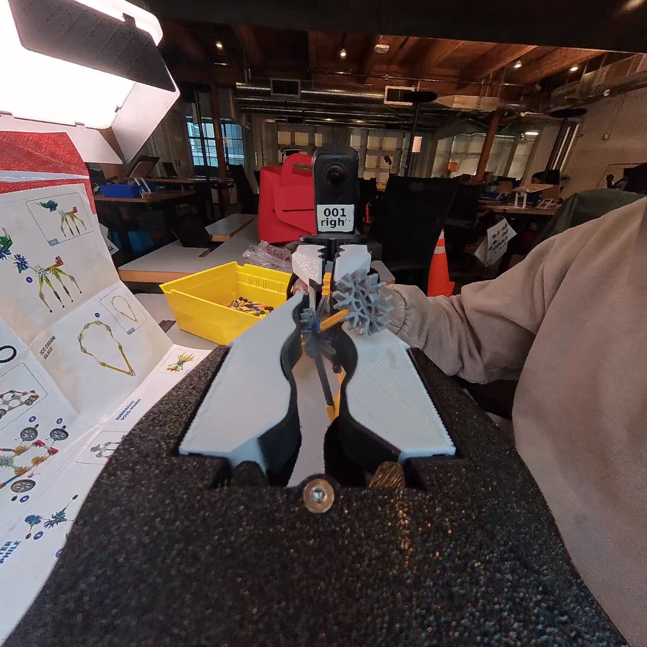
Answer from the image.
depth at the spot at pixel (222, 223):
1435 mm
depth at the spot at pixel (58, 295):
346 mm
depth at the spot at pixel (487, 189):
4846 mm
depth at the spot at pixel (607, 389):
264 mm
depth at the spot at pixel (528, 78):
4892 mm
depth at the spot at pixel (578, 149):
4928 mm
